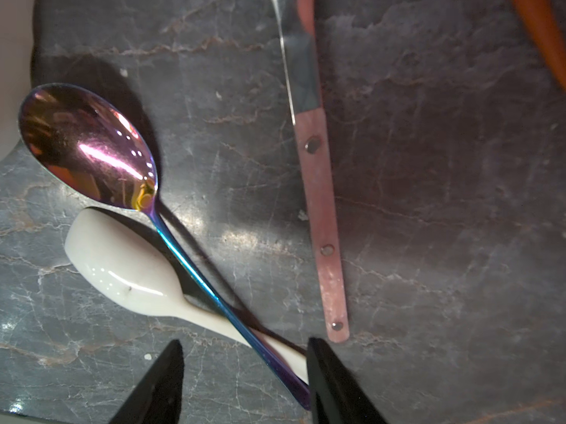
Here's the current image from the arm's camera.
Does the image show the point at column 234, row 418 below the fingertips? yes
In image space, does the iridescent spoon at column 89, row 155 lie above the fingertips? yes
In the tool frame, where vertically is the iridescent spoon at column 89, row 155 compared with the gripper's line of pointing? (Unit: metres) 0.059 m up
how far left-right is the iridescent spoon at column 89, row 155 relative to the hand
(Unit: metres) 0.067 m left
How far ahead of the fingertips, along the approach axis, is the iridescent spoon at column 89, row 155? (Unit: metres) 0.044 m
